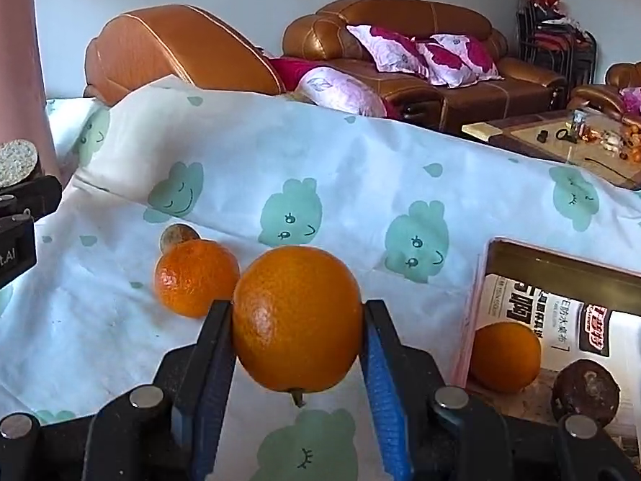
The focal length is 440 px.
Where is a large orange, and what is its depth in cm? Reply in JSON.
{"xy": [298, 299], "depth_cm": 10.2}
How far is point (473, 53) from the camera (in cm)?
276.7
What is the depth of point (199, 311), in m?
0.226
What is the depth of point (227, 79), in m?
1.144
